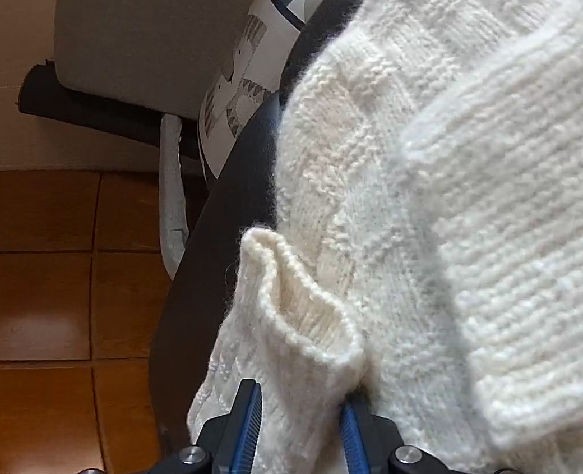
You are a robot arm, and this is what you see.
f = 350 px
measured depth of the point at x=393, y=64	11.7 centimetres
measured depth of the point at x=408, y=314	10.6 centimetres
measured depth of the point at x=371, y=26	12.9 centimetres
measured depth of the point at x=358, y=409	9.3 centimetres
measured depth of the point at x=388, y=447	7.5 centimetres
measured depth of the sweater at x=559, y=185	6.4 centimetres
